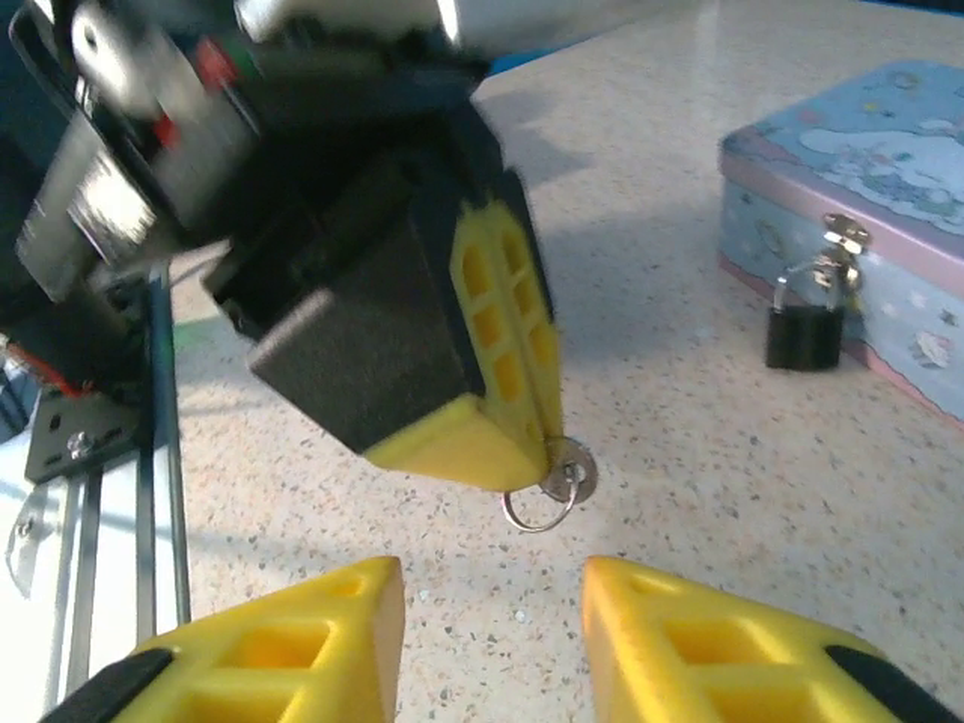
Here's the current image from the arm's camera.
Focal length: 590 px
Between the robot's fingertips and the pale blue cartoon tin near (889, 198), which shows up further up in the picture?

the pale blue cartoon tin near (889, 198)

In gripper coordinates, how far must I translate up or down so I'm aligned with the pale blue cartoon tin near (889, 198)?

2.9cm up

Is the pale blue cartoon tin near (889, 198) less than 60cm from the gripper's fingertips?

yes

